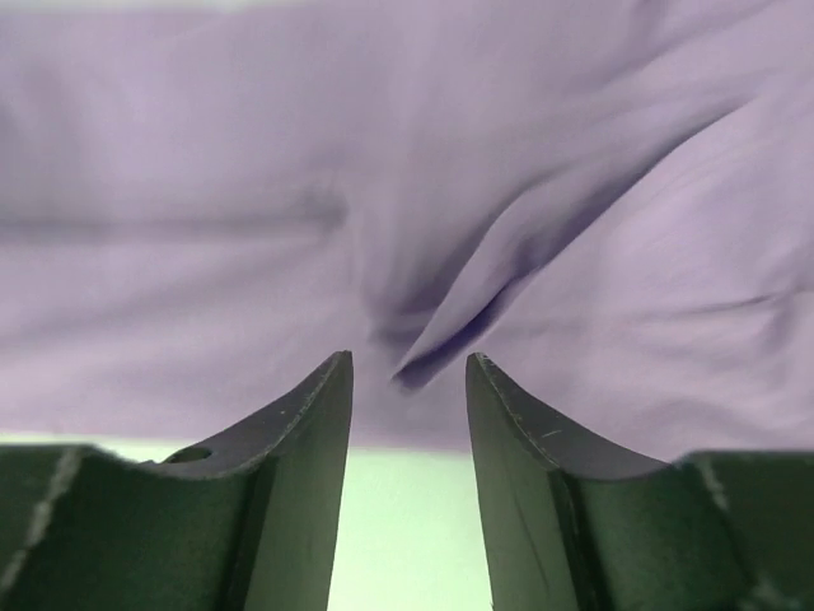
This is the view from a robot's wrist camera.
Q1. find the forward offset of the cloth at (x=564, y=190) from the fingertips along the approach axis
a) 70 mm
b) 46 mm
c) 163 mm
d) 107 mm
A1. d

Q2. Give the lateral move that would center the gripper on the cloth at (x=564, y=190).
a) right: 72 mm
b) left: 72 mm
A2. a

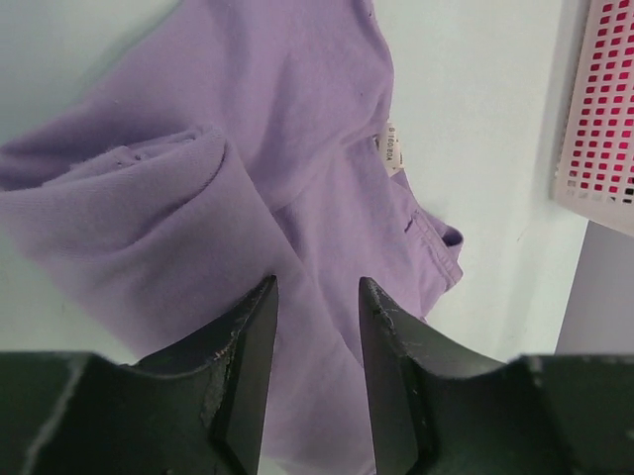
Q3. find the forward offset of the small white label from the fingertips along the approach axis
a) 171 mm
b) 102 mm
A3. b

Q4. Give the lateral move that would center the gripper on the small white label.
a) right: 45 mm
b) left: 45 mm
A4. a

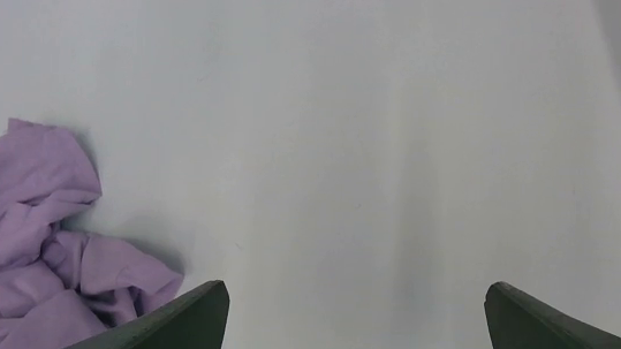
Q5. find the forward offset of the cloth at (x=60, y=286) from the fingertips along the approach axis
a) 93 mm
b) 146 mm
A5. b

Q6. Give the lateral move that would center the gripper on the cloth.
a) left: 285 mm
b) right: 285 mm
A6. a

